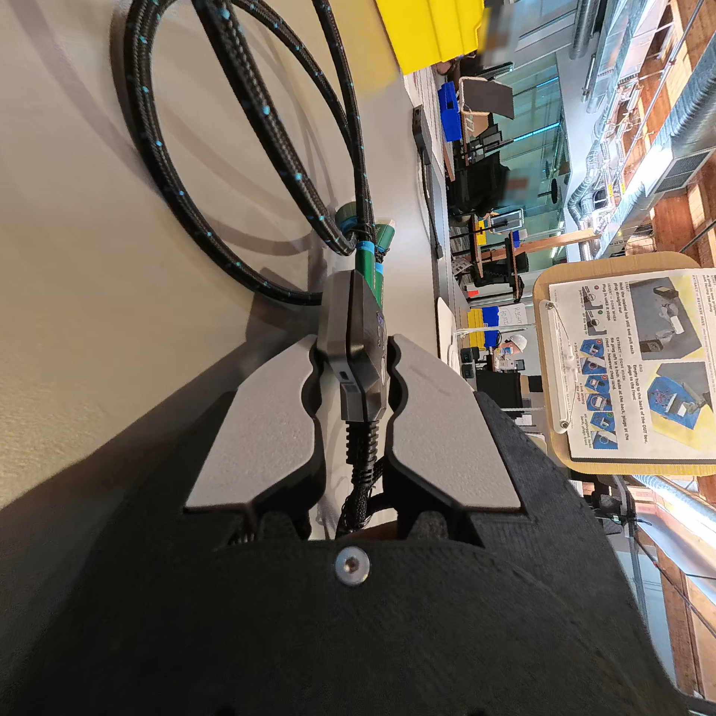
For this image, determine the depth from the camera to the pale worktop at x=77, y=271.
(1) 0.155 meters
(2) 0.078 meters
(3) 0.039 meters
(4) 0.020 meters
2
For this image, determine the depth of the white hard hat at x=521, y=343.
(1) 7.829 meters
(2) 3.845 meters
2
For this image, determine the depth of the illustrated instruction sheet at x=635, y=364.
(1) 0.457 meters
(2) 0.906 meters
1
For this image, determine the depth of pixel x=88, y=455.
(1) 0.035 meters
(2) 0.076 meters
2
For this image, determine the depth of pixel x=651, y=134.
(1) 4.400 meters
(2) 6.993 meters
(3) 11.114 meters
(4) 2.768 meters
1
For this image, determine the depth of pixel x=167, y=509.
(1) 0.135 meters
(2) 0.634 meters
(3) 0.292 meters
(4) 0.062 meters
4
